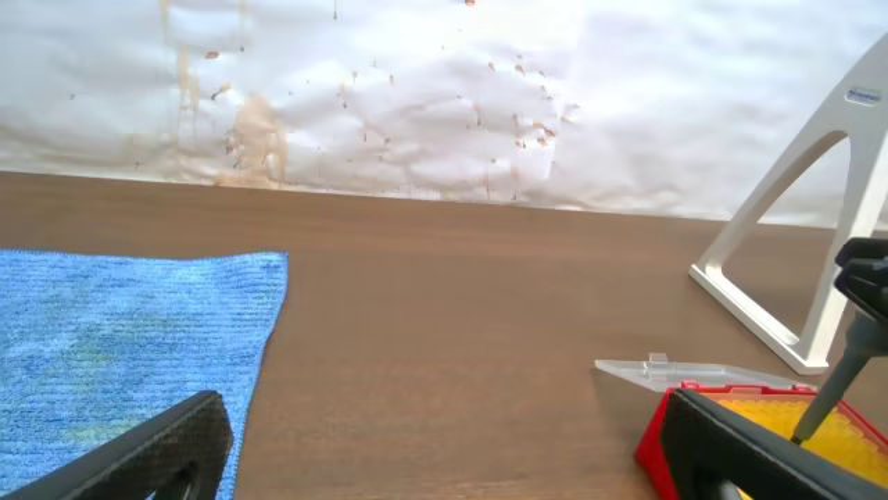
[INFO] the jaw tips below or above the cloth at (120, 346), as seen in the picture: below
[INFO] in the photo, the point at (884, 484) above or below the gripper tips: below
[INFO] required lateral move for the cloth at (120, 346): left
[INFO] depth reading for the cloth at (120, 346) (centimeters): 31.5
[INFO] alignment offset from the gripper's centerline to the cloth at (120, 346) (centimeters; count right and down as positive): -23.3, 12.6
